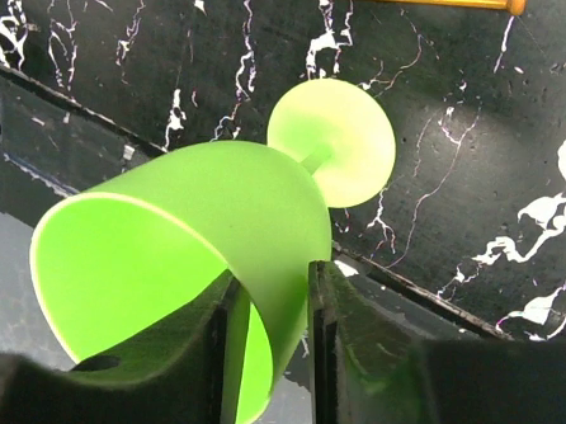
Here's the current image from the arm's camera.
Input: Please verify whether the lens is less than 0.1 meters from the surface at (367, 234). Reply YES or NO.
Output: NO.
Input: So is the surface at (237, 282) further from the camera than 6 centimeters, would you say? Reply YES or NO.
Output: YES.
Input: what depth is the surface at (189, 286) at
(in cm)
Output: 18.9 centimeters.
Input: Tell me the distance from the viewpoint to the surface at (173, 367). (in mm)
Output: 66 millimeters.
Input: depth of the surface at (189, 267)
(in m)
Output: 0.190 meters.
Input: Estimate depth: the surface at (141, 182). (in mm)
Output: 131 millimeters.
